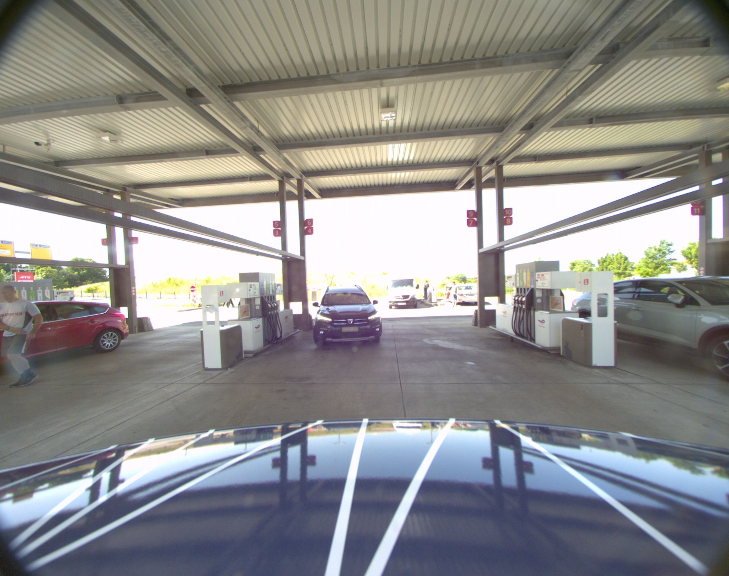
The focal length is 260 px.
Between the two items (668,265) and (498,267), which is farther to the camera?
(668,265)

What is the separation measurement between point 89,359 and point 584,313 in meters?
12.8

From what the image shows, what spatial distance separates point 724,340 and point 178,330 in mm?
15942

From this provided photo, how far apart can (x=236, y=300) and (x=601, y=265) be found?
43851mm

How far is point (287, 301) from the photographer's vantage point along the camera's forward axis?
9360 mm

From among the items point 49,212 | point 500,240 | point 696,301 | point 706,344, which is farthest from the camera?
point 500,240

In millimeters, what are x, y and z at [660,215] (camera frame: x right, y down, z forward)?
(4122, -1052, 3584)

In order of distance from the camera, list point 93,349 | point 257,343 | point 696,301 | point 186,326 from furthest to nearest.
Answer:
1. point 186,326
2. point 93,349
3. point 257,343
4. point 696,301

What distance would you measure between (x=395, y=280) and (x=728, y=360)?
15296 millimetres

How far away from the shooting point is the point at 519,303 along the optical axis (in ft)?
20.6

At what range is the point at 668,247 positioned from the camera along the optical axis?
88.7ft

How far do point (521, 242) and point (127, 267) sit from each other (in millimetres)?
13400

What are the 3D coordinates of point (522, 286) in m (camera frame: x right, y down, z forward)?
(3.84, -0.12, 6.27)

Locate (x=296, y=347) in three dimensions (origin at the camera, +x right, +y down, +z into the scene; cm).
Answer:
(-200, 164, 740)

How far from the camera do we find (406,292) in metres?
17.2

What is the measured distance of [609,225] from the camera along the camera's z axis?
378cm

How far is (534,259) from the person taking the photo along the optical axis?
110 ft

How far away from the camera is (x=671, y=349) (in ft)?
14.1

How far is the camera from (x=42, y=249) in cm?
3993

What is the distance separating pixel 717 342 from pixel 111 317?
12750mm

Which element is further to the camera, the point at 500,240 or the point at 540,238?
the point at 500,240

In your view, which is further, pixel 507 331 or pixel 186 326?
pixel 186 326

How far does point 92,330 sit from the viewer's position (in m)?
6.60
